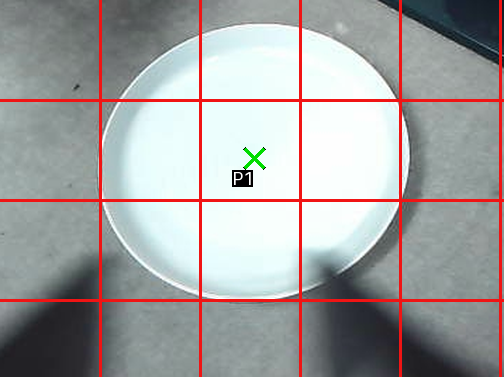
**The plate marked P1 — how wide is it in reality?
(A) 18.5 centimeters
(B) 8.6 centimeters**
(A) 18.5 centimeters

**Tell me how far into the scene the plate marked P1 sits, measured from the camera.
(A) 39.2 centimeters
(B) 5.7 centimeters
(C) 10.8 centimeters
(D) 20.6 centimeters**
(A) 39.2 centimeters

